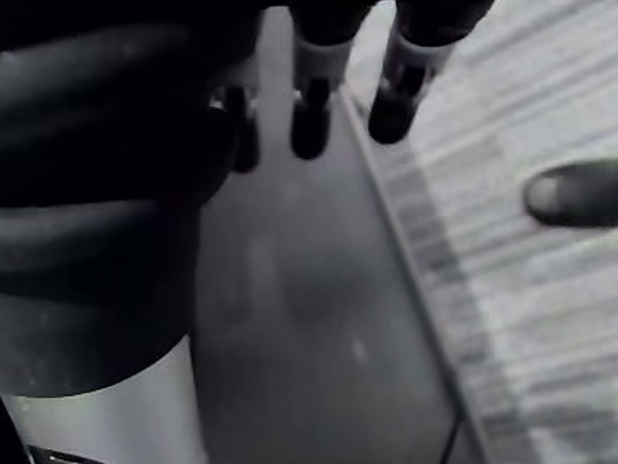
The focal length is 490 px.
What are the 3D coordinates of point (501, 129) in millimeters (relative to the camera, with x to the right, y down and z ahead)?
(225, -121, 587)

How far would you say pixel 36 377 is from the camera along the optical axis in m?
0.061

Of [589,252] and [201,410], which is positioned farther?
[589,252]

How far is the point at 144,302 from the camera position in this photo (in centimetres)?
6.0

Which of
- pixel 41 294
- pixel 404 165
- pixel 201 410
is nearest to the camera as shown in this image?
pixel 41 294

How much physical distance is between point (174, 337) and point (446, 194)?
580 mm

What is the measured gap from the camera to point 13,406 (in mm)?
65

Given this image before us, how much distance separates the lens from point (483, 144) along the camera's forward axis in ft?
1.952

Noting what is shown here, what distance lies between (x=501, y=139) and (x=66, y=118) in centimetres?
60.3

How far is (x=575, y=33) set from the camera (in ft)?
1.815

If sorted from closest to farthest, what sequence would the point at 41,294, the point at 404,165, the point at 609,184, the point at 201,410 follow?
the point at 41,294
the point at 201,410
the point at 609,184
the point at 404,165

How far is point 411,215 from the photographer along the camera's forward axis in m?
0.632

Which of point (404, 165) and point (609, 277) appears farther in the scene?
point (404, 165)

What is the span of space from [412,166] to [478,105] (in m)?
0.104

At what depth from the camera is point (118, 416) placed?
0.216 ft

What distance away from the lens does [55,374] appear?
0.199 feet

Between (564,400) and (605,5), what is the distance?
1.413 feet

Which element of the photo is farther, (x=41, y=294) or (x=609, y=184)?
(x=609, y=184)

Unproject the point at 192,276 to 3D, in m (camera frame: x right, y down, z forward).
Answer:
(-0.017, 0.006, 0.069)

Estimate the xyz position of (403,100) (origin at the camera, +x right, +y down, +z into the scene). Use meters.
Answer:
(0.030, -0.043, 0.158)

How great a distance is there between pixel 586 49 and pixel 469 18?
1.766 feet

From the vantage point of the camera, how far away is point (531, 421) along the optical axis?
0.579 meters
